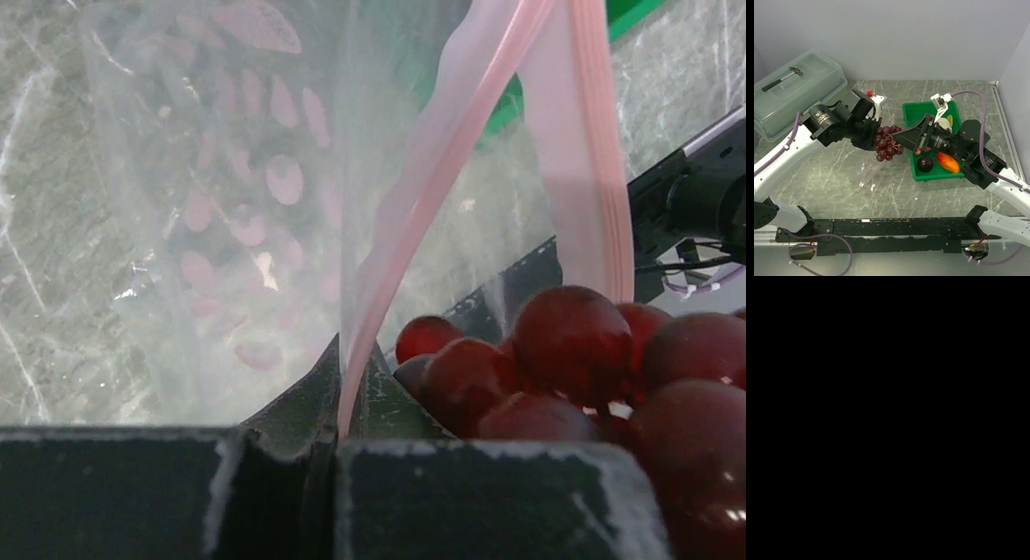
Question: The point at (41, 192) nearer to the lens than the point at (222, 387)? Reply YES or NO.
Answer: YES

Question: Checking: how far is the point at (304, 82) from my camera right now, in cm? Just the number.
Answer: 36.7

Question: Range to the point at (521, 360), in cm? Just the number.
Answer: 10.7

Question: Hey, which is nearer the camera, the point at (246, 222) or the point at (735, 80)?
Answer: point at (246, 222)

Question: What is the depth value of the point at (168, 210), in cm? Just the number.
Answer: 36.4

